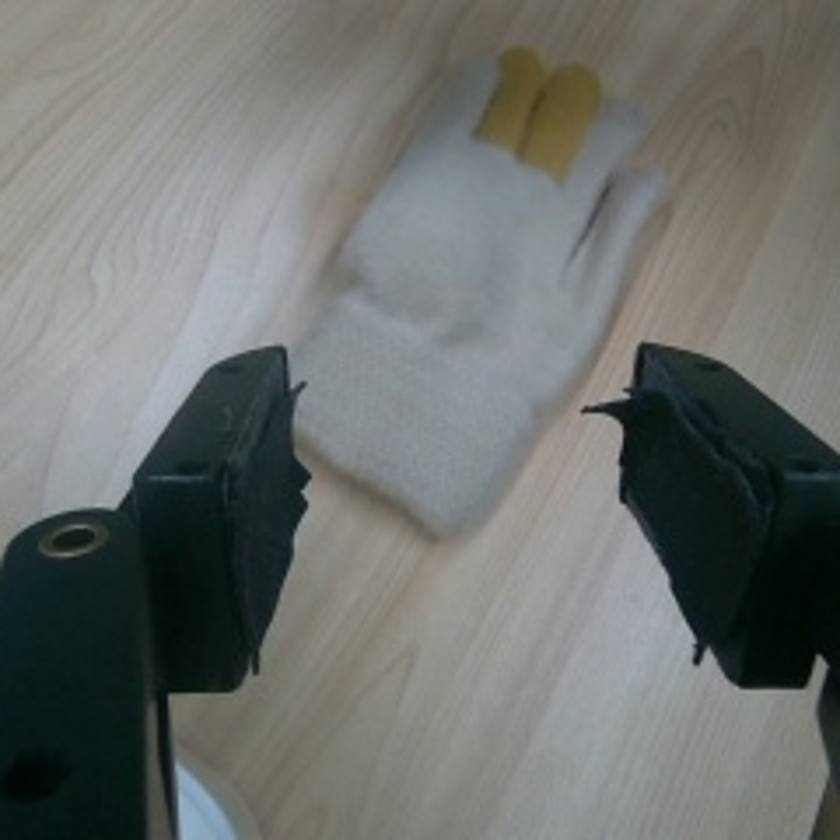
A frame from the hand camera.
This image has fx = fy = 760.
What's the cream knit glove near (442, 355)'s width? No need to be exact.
9 cm.
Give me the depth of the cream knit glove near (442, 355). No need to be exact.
24 cm.
